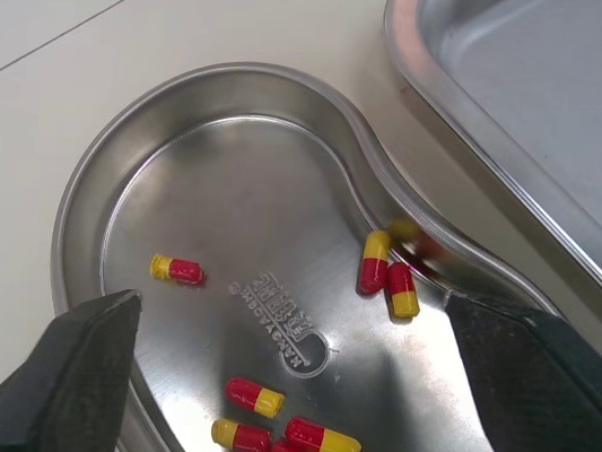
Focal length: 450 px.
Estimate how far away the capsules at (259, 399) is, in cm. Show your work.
Actual span: about 1.8 cm
Edge pixels: (227, 386), (280, 408)
Span in pixels = sqrt((280 - 227)^2 + (408 - 386)^2) = 57 px
Depth = focal length * actual span / span in pixels = 450 * 1.8 / 57 = 14.2 cm
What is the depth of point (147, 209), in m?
0.168
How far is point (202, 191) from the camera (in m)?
0.171
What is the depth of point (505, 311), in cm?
8.0
